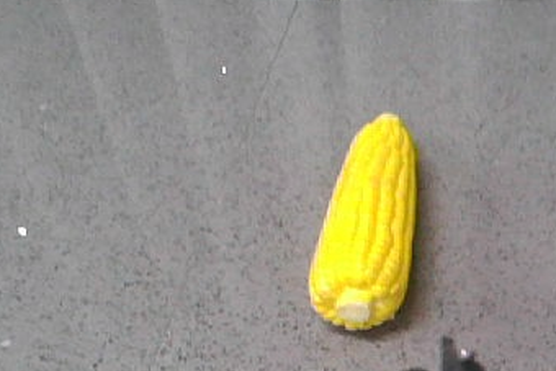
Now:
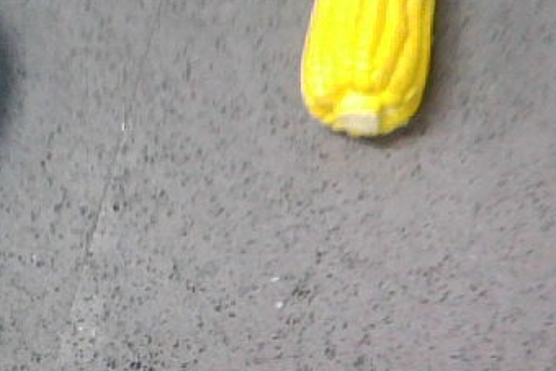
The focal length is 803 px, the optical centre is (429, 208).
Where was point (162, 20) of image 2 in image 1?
[199, 258]
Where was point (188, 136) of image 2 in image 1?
[215, 340]
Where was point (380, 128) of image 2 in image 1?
[371, 317]
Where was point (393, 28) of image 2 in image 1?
[379, 242]
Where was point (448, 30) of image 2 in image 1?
[425, 255]
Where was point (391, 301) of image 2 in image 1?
out of view
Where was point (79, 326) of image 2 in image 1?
out of view
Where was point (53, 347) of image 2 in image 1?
out of view
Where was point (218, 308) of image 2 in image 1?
out of view
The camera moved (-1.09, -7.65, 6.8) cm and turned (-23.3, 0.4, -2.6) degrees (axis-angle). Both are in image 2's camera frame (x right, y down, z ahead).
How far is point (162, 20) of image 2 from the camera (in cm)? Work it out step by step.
Same point in image 1: (199, 258)
Lens distortion: small
Corrected for the turn = (199, 258) rotated by (23.3, -0.4, 2.6) degrees = (184, -92)
Disparity in y = -92 - 20 = -112 px
Pixels from centre = -92 - 208 = -300 px
Depth = (focal length · move down - pixels from centre · move ahead) / disparity = (803 · (-7.65) - (-300) · 6.8) / (-112) = (-6142.95 - (-2040)) / (-112) = -4102.95 / (-112) = 36.6 cm
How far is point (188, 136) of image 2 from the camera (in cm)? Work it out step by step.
Same point in image 1: (215, 340)
Lens distortion: small
Corrected for the turn = (215, 340) rotated by (23.3, -0.4, 2.6) degrees = (206, -2)
Disparity in y = -2 - 136 = -138 px
Pixels from centre = -2 - 208 = -210 px
Depth = (focal length · move down - pixels from centre · move ahead) / disparity = (803 · (-7.65) - (-210) · 6.8) / (-138) = (-6142.95 - (-1428)) / (-138) = -4714.95 / (-138) = 34.2 cm
